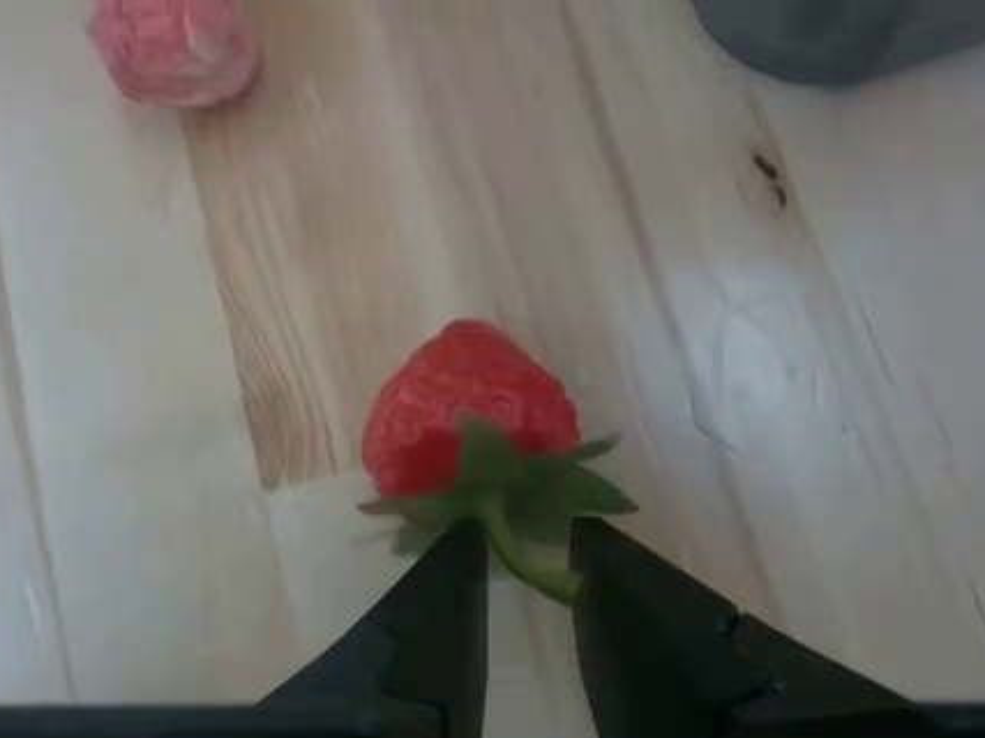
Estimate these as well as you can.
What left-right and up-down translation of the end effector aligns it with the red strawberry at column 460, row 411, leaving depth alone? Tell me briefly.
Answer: About 1.0 cm to the left and 1.8 cm up.
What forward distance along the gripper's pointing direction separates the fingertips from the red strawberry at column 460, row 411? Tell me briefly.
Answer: 0.8 cm from the fingertips.
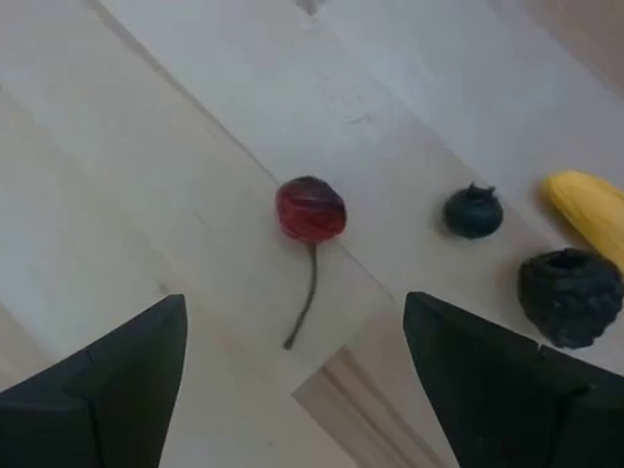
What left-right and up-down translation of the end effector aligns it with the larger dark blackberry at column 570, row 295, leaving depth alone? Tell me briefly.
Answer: About 6.9 cm to the right and 0.4 cm up.
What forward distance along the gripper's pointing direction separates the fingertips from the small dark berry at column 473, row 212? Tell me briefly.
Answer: 1.6 cm from the fingertips.
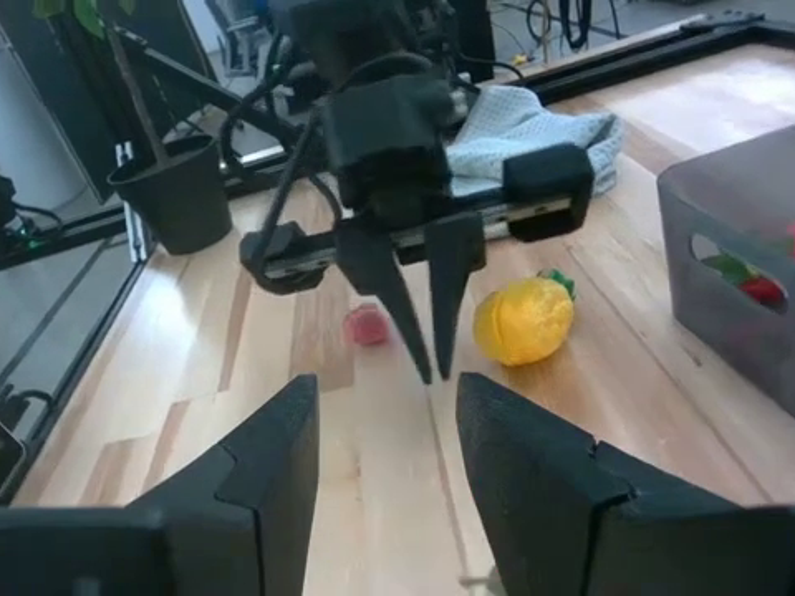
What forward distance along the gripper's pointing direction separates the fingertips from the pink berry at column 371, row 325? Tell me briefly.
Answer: 23.3 cm from the fingertips.
